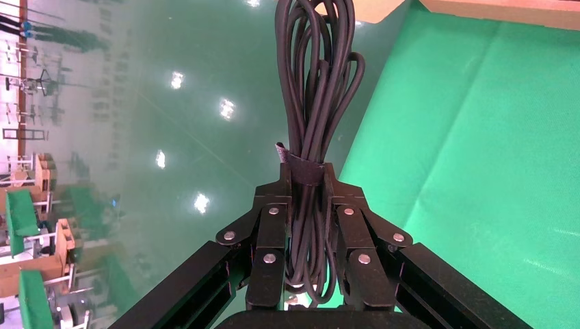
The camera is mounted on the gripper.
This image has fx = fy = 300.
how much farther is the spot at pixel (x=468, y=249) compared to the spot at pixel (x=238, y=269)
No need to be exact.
around 24cm
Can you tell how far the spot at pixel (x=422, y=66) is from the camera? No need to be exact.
around 36cm
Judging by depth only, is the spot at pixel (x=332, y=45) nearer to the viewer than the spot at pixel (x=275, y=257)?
no
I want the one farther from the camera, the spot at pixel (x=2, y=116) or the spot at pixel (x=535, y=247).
the spot at pixel (x=2, y=116)
